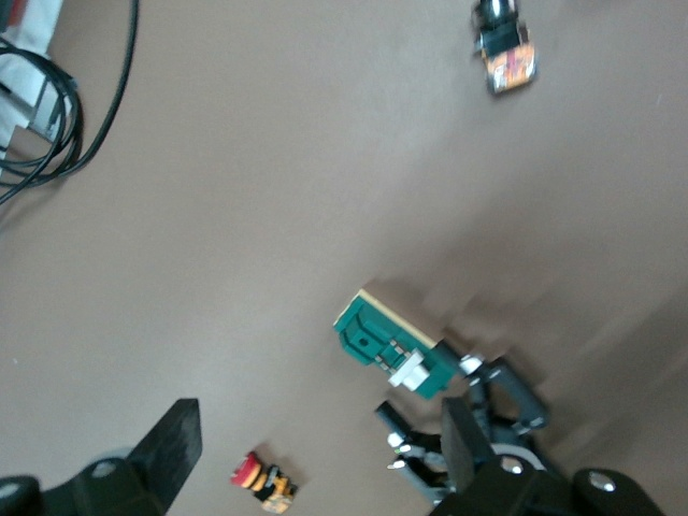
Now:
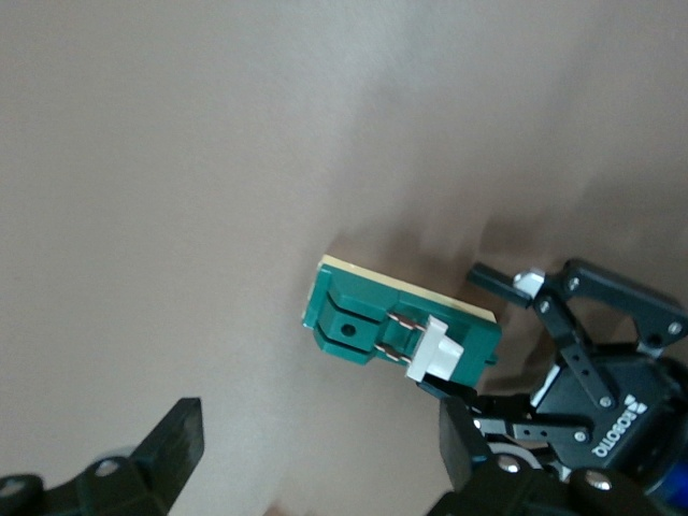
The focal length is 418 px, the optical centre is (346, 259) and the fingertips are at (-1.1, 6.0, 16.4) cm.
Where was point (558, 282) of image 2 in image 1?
[487, 369]
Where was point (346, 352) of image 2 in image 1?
[357, 354]
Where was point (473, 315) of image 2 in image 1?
[442, 356]
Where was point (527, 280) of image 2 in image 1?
[470, 361]
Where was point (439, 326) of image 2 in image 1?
[418, 357]
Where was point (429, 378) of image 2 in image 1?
[402, 386]
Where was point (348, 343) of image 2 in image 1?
[361, 350]
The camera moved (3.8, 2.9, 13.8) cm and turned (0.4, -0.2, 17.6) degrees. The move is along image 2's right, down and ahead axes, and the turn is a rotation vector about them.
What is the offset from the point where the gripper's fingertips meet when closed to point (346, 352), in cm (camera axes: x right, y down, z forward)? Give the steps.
Match in image 1: (357, 354)
Lens distortion: small
With the camera's turn undone = (357, 354) rotated by (-0.4, 0.2, -17.6) degrees = (387, 349)
Parallax in x = 387 - 346 = 41 px
Pixels from centre = 387 - 346 = 41 px
Depth = (focal length * move right - pixels from centre * move ahead) / parallax = (418 * 3.8 - 41 * 13.8) / 41 = (1588.4 - 565.8) / 41 = 1022.6 / 41 = 24.9 cm
Right of the camera = (x - centre x) * depth / focal length = (346 - 346) * 24.9 / 418 = 0.0 cm
Down from the camera = (y - centre y) * depth / focal length = (352 - 259) * 24.9 / 418 = 5.5 cm
From the fingertips = (right, down, depth) - fingertips = (0.0, 5.5, 24.9) - (-1.1, 6.0, 16.4) = (1.1, -0.5, 8.5) cm
Is that point where the fingertips would close? no
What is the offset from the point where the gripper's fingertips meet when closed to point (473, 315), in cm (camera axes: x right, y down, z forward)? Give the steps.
Match in image 1: (442, 356)
Lens distortion: small, but the point shifts too little to triangulate reliably
Depth by eye ≈ 25.9 cm
Right of the camera = (x - centre x) * depth / focal length = (473 - 346) * 25.9 / 418 = 7.9 cm
Down from the camera = (y - centre y) * depth / focal length = (315 - 259) * 25.9 / 418 = 3.5 cm
From the fingertips = (right, down, depth) - fingertips = (7.9, 3.5, 25.9) - (-1.1, 6.0, 16.4) = (9.0, -2.5, 9.5) cm
Is that point where the fingertips would close? no
